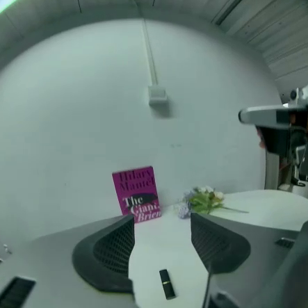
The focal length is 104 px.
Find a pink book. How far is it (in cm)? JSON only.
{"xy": [136, 192], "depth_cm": 40.3}
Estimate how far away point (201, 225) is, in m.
0.07
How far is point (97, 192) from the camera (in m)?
0.44
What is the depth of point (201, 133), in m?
0.55
